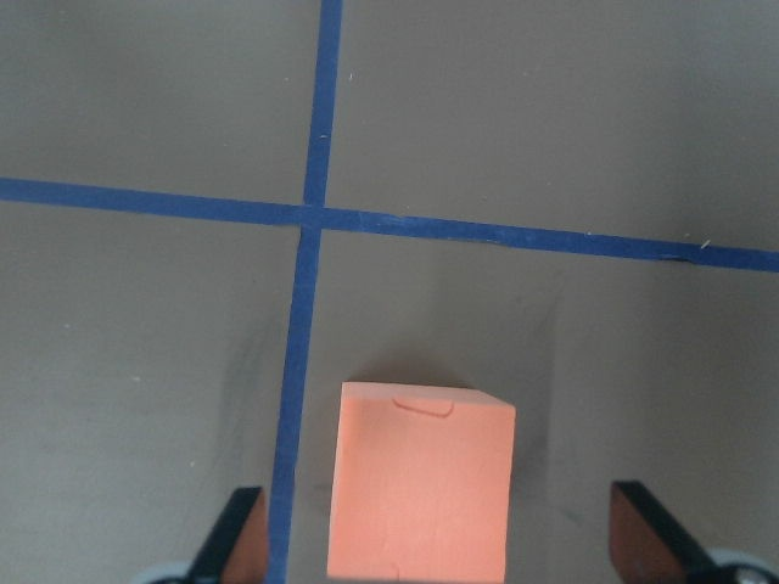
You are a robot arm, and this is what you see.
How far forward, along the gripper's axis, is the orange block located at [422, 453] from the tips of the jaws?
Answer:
3.0 centimetres.
